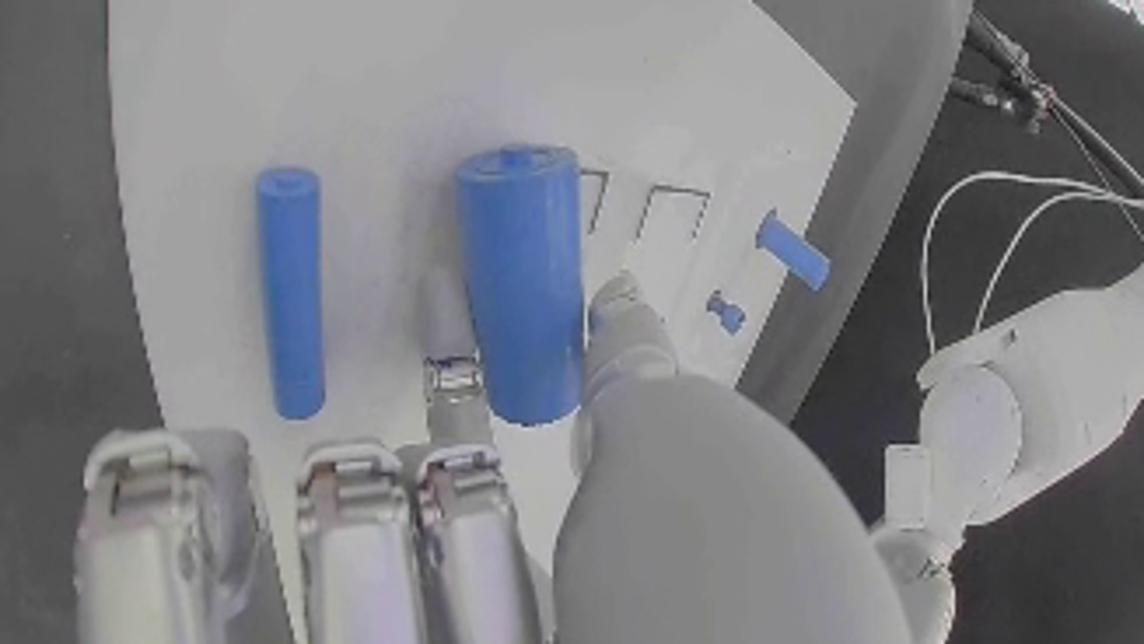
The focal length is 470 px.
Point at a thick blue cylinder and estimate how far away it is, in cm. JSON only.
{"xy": [288, 197], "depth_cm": 8.3}
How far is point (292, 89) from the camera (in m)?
0.08
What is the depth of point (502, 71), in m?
0.12
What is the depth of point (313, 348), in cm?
10.4
